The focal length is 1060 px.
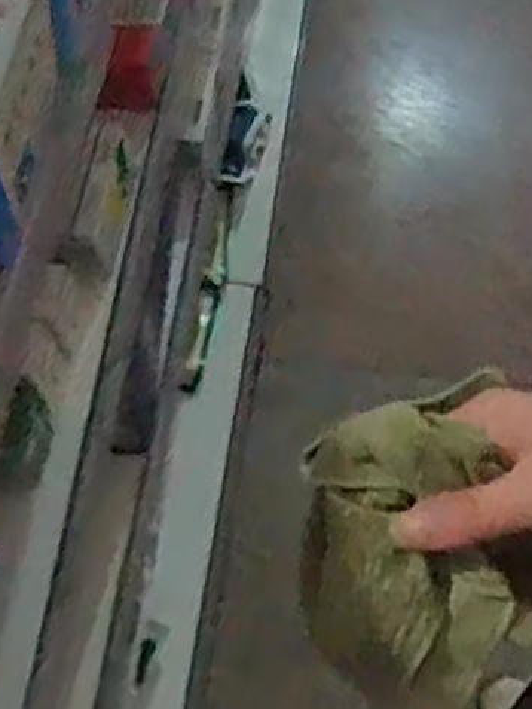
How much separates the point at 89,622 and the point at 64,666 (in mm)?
48

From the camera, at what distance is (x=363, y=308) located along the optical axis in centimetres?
158.7

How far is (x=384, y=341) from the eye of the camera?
5.202 feet

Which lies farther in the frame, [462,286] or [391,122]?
[391,122]

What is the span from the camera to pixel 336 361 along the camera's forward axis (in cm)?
154.8

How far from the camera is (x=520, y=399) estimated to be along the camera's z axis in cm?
43.6

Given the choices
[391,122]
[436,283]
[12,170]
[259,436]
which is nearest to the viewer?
[12,170]

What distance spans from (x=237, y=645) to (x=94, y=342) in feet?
2.170

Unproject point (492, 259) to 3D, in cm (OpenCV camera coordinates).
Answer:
(36.1, -15.0, 165.5)

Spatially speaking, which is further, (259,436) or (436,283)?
(436,283)

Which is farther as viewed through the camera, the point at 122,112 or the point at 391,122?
the point at 391,122

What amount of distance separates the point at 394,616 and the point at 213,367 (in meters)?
1.024

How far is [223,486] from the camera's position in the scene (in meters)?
1.424

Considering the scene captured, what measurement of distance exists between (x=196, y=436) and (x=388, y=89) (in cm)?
79.9

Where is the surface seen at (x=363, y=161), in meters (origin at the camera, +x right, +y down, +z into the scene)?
(0.157, -0.313, 1.690)

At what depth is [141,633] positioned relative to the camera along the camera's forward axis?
1.263 meters

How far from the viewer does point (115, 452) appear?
3.584 ft

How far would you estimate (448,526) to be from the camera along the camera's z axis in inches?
16.32

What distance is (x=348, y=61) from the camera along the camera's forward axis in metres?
1.872

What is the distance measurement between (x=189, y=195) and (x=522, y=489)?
82.0 cm

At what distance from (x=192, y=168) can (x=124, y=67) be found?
0.298 metres

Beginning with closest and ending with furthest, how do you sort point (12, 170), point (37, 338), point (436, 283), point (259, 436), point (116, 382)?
point (12, 170) < point (37, 338) < point (116, 382) < point (259, 436) < point (436, 283)

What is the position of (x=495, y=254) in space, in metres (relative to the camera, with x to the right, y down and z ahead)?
(0.365, -0.157, 1.654)
